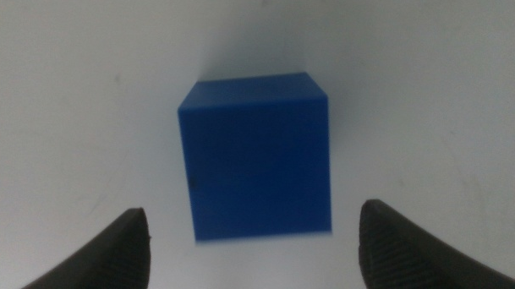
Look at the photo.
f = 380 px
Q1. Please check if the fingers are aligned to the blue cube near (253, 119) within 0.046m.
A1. yep

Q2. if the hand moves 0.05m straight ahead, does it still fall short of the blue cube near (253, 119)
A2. nope

